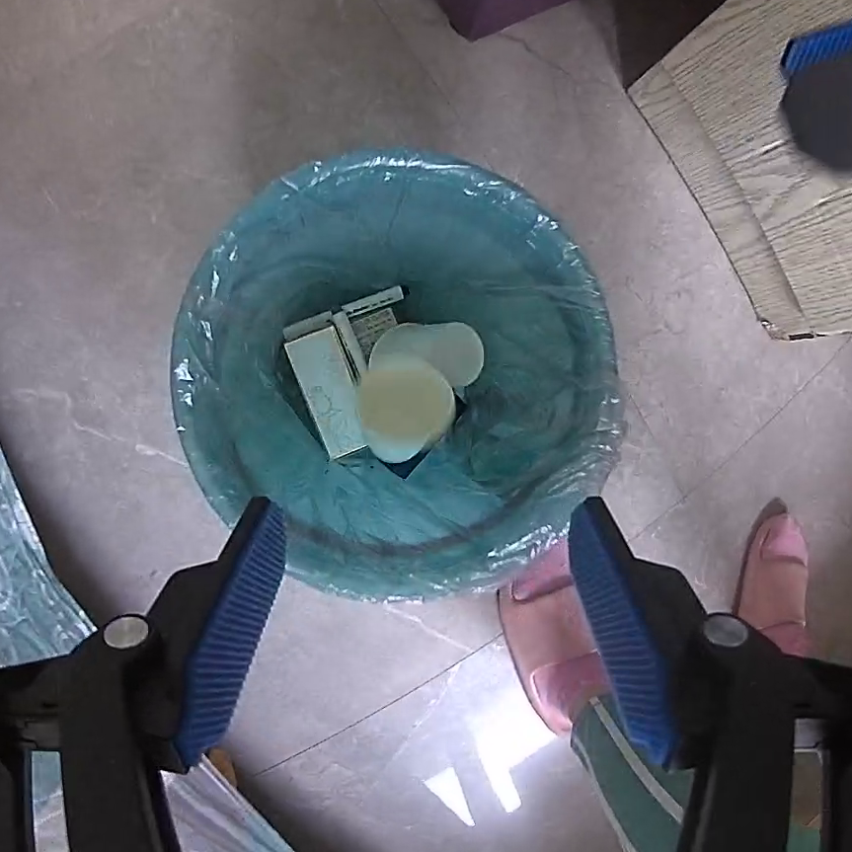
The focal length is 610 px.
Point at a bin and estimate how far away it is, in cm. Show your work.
Position in the image: (228, 436)
Edges: (358, 152), (428, 598)
Span in pixels = √((428 - 358)² + (598 - 152)²) = 451 px
True span ≈ 23.5 cm
Distance from the camera = focal length × true span / span in pixels = 610 × 23.5 / 451 = 31.8 cm
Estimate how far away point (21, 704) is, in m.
0.061
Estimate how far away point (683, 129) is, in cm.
55.9
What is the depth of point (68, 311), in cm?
51.2
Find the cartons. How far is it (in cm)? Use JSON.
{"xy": [327, 377], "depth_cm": 50.6}
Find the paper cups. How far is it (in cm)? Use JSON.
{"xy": [411, 397], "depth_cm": 44.7}
